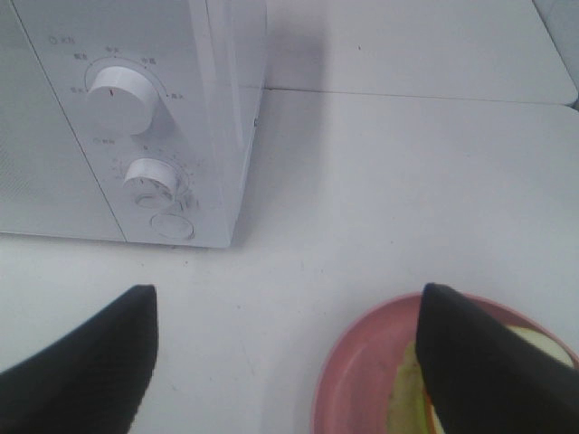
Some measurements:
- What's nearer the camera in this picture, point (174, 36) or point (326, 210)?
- Going with point (174, 36).
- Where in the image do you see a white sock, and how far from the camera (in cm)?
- This image doesn't seem to have a white sock in it.
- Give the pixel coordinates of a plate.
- (363, 366)
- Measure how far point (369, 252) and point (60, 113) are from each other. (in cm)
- Roughly 27.6 centimetres in a straight line.
